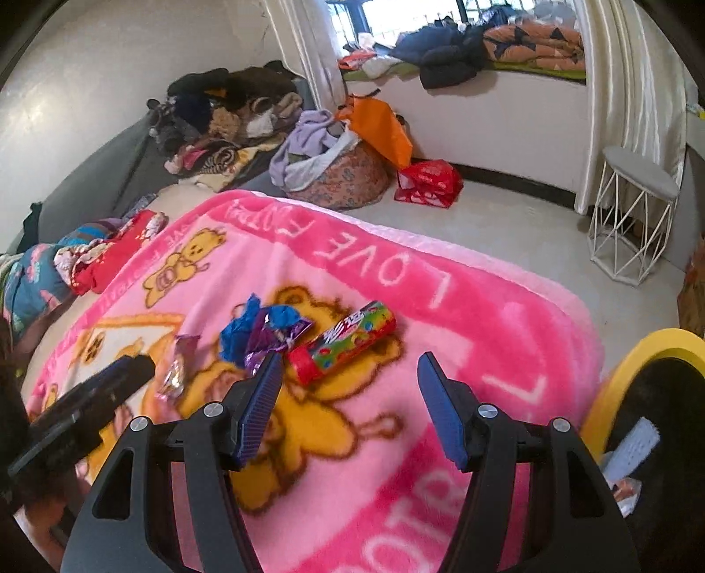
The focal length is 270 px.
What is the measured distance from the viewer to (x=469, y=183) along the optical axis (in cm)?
132.1

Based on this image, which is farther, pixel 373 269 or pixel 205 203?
pixel 205 203

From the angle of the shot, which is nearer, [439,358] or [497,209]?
[439,358]

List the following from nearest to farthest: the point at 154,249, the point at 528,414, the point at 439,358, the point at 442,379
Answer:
the point at 442,379, the point at 528,414, the point at 439,358, the point at 154,249

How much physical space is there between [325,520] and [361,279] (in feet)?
0.717

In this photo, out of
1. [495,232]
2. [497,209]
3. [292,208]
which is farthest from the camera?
[497,209]

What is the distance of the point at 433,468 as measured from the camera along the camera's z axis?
0.467ft

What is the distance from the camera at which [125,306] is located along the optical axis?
41.4 centimetres

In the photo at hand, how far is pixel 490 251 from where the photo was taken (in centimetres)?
95.4

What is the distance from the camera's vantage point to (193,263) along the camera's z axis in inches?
16.94

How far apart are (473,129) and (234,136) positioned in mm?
1300

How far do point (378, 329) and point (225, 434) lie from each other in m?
0.159

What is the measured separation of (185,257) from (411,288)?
0.446 metres

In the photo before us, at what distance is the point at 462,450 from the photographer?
0.206 feet

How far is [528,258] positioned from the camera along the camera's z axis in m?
0.873

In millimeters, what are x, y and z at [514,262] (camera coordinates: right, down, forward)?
(618, -104, 882)

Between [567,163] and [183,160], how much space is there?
200.1 cm

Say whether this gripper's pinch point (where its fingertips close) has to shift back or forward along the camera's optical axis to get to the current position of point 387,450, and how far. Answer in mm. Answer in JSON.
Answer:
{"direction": "forward", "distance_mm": 31}

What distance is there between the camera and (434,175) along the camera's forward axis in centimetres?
122.6

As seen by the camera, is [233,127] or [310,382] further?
[233,127]

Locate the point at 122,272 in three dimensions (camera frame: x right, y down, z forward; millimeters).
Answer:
(-596, -45, 518)

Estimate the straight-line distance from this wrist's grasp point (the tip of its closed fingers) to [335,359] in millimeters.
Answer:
79

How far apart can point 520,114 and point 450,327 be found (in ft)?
4.106

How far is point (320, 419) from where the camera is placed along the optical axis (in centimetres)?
18.9

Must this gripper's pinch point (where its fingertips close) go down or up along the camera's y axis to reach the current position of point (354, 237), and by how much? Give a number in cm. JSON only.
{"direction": "up", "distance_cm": 9.9}

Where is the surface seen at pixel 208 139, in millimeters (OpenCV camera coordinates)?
(-806, -848, 1199)

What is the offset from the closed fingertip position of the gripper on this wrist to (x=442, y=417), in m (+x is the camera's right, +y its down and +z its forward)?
(0.032, 0.009, -0.044)
